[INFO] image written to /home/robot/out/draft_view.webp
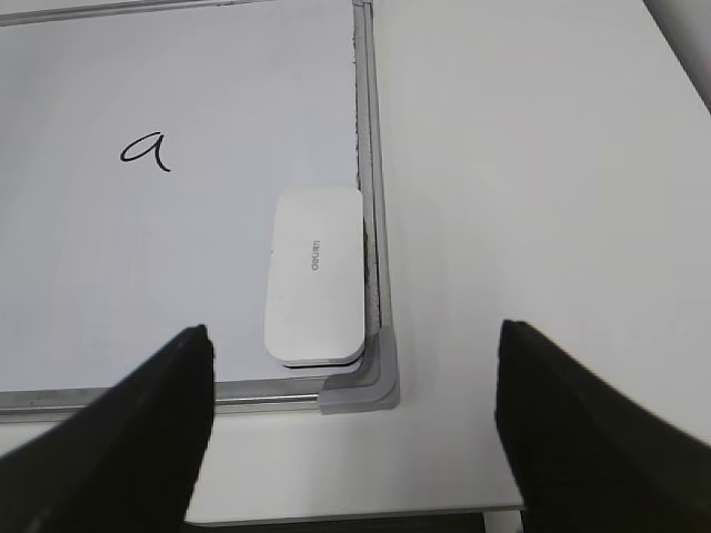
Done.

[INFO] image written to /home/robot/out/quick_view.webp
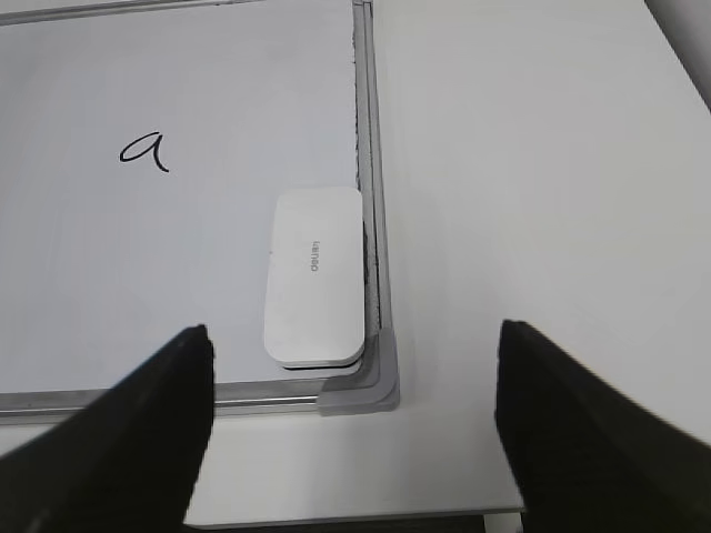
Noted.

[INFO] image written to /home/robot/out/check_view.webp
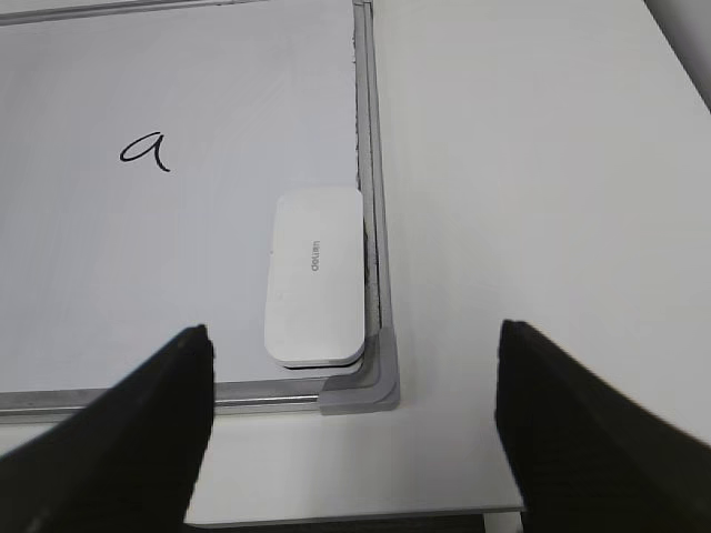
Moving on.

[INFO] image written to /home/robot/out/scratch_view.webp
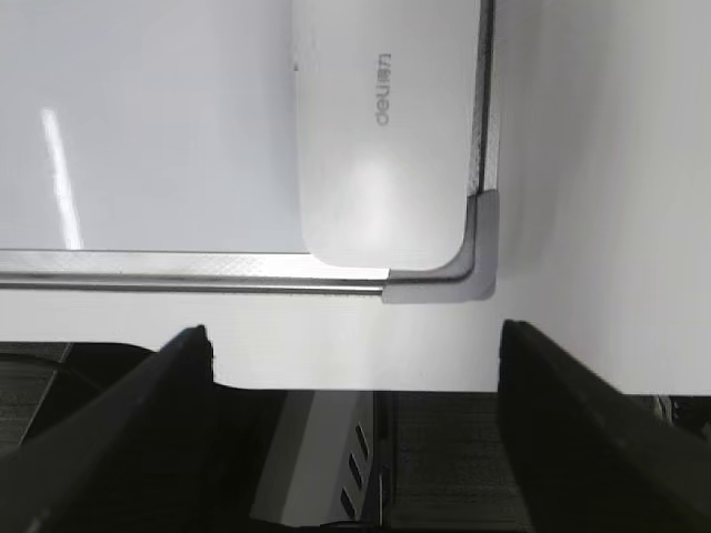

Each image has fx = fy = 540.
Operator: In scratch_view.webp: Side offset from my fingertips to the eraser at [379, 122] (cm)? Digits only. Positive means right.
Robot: +1.2
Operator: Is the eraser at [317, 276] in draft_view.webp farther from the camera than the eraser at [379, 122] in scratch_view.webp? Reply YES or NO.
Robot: YES
